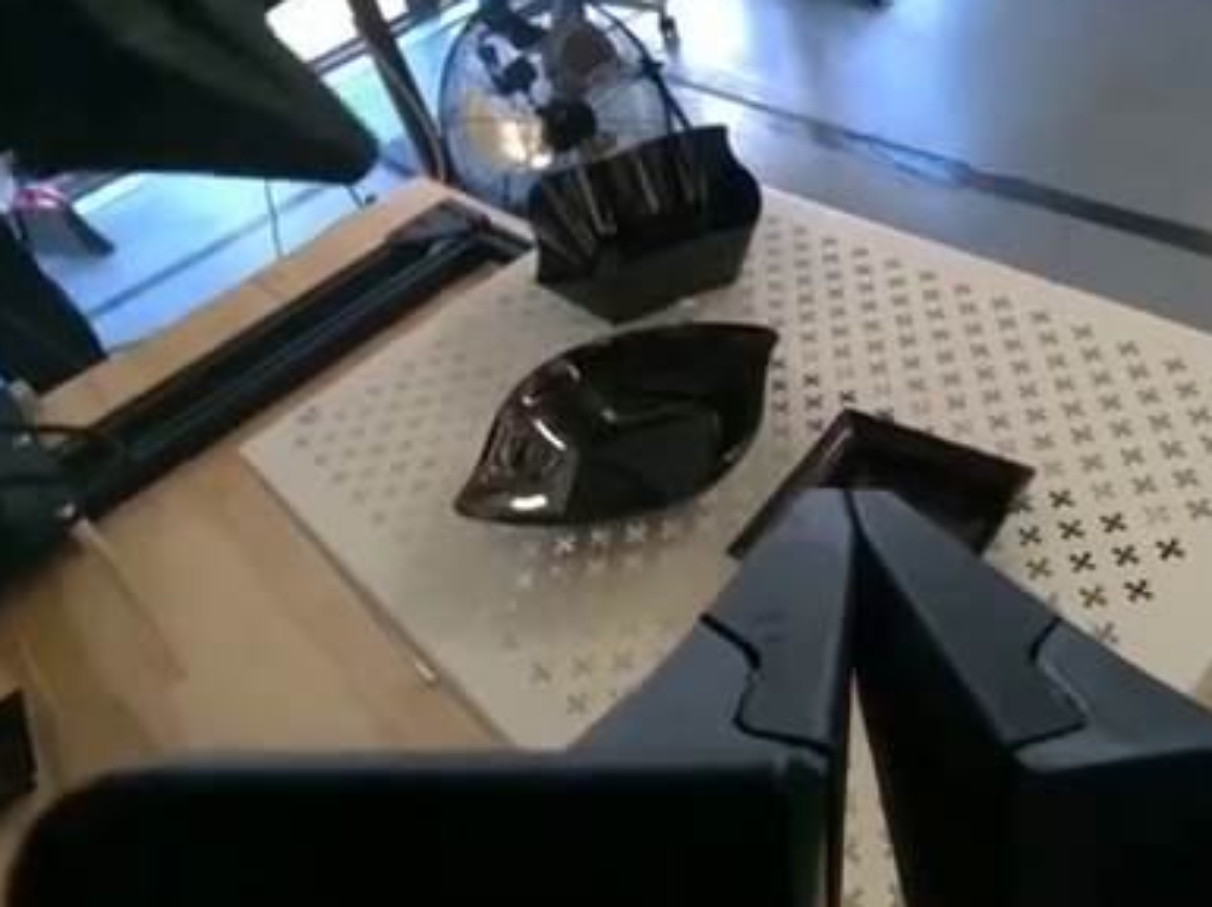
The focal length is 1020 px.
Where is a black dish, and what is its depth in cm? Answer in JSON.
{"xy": [628, 420], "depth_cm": 31.3}
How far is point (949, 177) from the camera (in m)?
2.31
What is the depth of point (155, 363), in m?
0.72
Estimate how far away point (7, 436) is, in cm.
64.1
